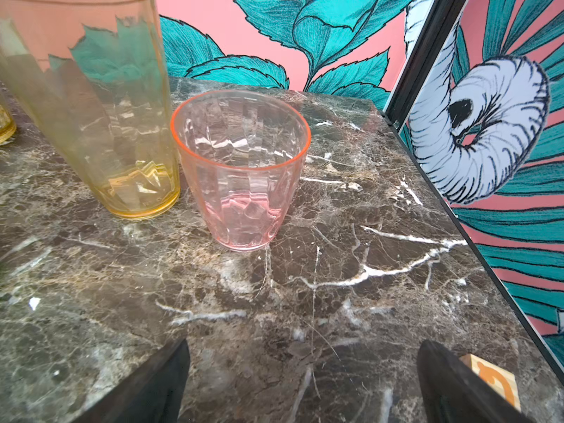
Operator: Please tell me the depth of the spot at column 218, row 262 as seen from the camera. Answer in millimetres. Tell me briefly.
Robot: Depth: 192 millimeters.
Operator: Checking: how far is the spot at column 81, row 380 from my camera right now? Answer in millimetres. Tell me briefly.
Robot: 137 millimeters, roughly.
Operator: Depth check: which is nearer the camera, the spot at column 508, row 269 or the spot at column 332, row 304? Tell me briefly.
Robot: Going with the spot at column 332, row 304.
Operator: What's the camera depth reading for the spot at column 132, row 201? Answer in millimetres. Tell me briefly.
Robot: It's 193 millimeters away.
